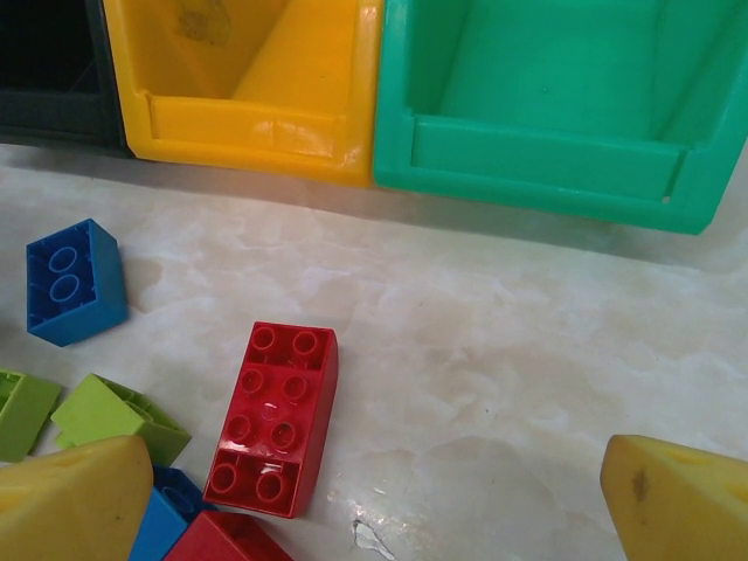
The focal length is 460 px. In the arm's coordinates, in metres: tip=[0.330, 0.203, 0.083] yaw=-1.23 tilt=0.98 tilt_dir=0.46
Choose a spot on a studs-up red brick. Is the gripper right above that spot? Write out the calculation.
Studs-up red brick: at (271, 444)
Going straight down, the gripper lands at: (414, 495)
Offset right in the picture ~ -0.044 m
Offset up in the picture ~ 0.013 m
Picture right, in the arm's axes = (cos(yaw), sin(yaw)) = (cos(-1.23), sin(-1.23)) = (0.334, -0.942)
Picture up, in the arm's axes = (-sin(yaw), cos(yaw)) = (0.942, 0.334)
Move = offset right * picture right + offset up * picture up = -0.044 * (0.334, -0.942) + 0.013 * (0.942, 0.334) = (-0.002, 0.046) m
Goal = tip + move = (0.330, 0.203) + (-0.002, 0.046) = (0.328, 0.249) m
Length of the move = sqrt((-0.002)**2 + 0.046**2) = 0.046 m
Lined up (within 0.02 m)? 0.046 >= 0.02, so no
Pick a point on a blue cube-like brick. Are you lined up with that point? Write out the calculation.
Blue cube-like brick: at (76, 298)
Going straight down, the gripper lands at: (414, 495)
Offset right in the picture ~ -0.138 m
Offset up in the picture ~ 0.075 m
Picture right, in the arm's axes = (cos(yaw), sin(yaw)) = (cos(-1.23), sin(-1.23)) = (0.334, -0.942)
Picture up, in the arm's axes = (-sin(yaw), cos(yaw)) = (0.942, 0.334)
Move = offset right * picture right + offset up * picture up = -0.138 * (0.334, -0.942) + 0.075 * (0.942, 0.334) = (0.025, 0.155) m
Goal = tip + move = (0.330, 0.203) + (0.025, 0.155) = (0.355, 0.358) m
Length of the move = sqrt(0.025**2 + 0.155**2) = 0.157 m
Lined up (within 0.02 m)? 0.157 >= 0.02, so no
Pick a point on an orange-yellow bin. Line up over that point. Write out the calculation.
Orange-yellow bin: at (255, 84)
Going straight down, the gripper lands at: (414, 495)
Offset right in the picture ~ -0.081 m
Offset up in the picture ~ 0.218 m
Picture right, in the arm's axes = (cos(yaw), sin(yaw)) = (cos(-1.23), sin(-1.23)) = (0.334, -0.942)
Picture up, in the arm's axes = (-sin(yaw), cos(yaw)) = (0.942, 0.334)
Move = offset right * picture right + offset up * picture up = -0.081 * (0.334, -0.942) + 0.218 * (0.942, 0.334) = (0.178, 0.149) m
Goal = tip + move = (0.330, 0.203) + (0.178, 0.149) = (0.508, 0.352) m
Length of the move = sqrt(0.178**2 + 0.149**2) = 0.232 m
Lined up already (within 0.02 m)? 0.232 >= 0.02, so no
